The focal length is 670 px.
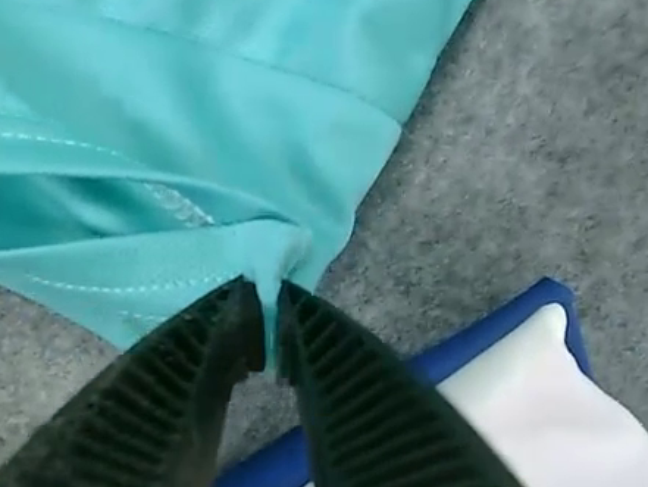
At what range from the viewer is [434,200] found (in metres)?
0.19

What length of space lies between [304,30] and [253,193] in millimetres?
42

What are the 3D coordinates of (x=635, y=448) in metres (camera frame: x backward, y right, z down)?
(-0.192, 0.085, 0.056)

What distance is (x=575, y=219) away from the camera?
0.660 feet

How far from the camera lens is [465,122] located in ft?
0.61

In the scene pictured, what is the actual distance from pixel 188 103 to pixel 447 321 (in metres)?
0.10

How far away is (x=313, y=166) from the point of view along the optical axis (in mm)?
169

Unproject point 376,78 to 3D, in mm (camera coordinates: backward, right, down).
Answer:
(-169, 13, -42)

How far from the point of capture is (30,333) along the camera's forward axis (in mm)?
176

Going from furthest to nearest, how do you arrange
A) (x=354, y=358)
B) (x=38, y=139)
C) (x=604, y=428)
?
1. (x=604, y=428)
2. (x=38, y=139)
3. (x=354, y=358)

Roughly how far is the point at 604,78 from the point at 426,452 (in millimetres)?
140

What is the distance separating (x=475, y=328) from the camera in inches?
7.78

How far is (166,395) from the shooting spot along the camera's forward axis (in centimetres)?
10.0

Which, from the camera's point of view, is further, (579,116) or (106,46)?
(579,116)

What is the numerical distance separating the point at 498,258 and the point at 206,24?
106 millimetres

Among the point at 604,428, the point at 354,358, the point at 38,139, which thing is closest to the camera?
the point at 354,358

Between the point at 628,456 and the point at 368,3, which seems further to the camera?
the point at 628,456

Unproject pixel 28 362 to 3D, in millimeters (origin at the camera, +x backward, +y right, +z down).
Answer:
(-178, -80, 32)

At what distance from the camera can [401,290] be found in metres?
0.20

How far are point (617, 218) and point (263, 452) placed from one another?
4.93 inches

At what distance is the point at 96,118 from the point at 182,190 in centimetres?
2.7

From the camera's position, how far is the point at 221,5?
0.527 feet
